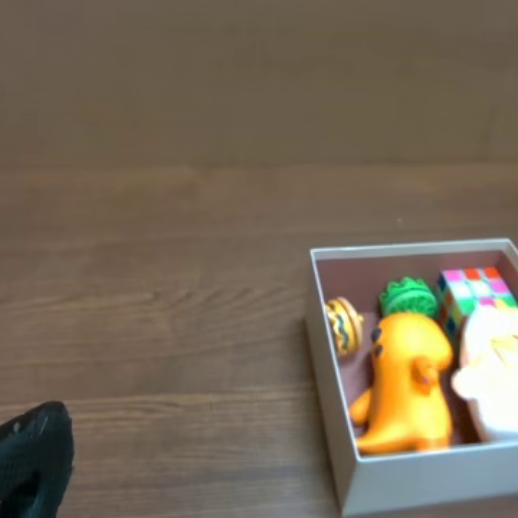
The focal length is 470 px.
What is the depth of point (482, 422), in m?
0.34
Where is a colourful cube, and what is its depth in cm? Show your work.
Position in the image: (471, 287)
Edge pixels: (440, 309), (501, 277)
Size in pixels = sqrt((501 - 440)^2 + (309 - 277)^2) = 69 px
Real size ≈ 6.6 cm
Depth = focal length * real size / size in pixels = 470 * 6.6 / 69 = 45.0 cm
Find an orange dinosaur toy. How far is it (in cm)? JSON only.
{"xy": [402, 407], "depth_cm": 33.6}
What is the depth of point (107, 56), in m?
0.55
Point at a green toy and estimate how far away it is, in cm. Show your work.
Position in the image: (407, 297)
Edge pixels: (380, 295), (435, 297)
Size in pixels = sqrt((435 - 380)^2 + (297 - 295)^2) = 55 px
Real size ≈ 5.1 cm
Depth = focal length * real size / size in pixels = 470 * 5.1 / 55 = 43.6 cm
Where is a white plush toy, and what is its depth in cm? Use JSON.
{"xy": [507, 383], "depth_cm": 34.0}
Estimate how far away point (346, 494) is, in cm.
31.4
